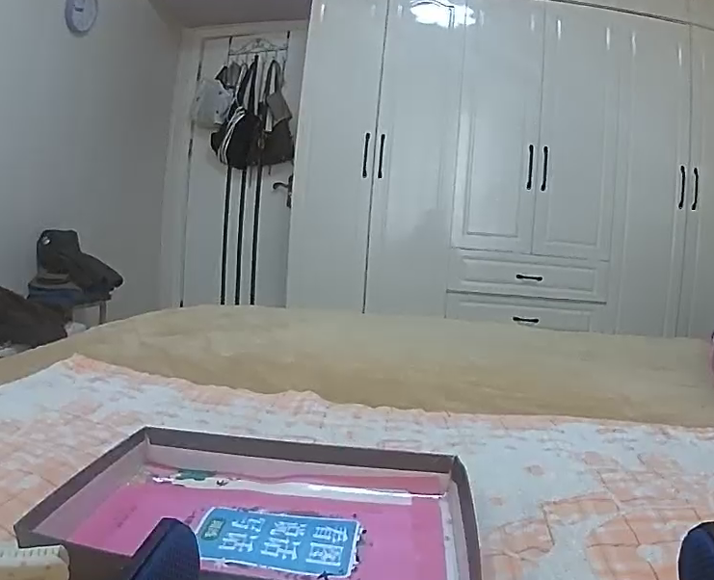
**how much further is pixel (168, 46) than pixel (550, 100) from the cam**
64 centimetres

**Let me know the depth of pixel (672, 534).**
41 centimetres

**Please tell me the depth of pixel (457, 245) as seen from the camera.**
284 centimetres

